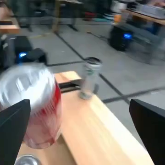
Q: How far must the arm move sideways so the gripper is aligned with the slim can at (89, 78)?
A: 0.058 metres to the right
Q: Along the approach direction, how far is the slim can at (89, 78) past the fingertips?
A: around 0.390 metres
